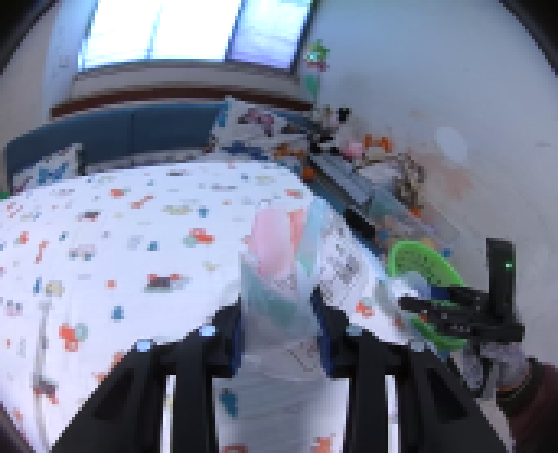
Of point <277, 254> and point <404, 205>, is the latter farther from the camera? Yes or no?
yes
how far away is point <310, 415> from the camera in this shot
0.154 m
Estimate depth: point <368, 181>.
1.002 m
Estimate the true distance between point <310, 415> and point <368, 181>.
1.056 m
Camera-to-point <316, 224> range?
0.132 m
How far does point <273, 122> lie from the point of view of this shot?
1.097 m
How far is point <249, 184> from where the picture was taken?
0.449 m
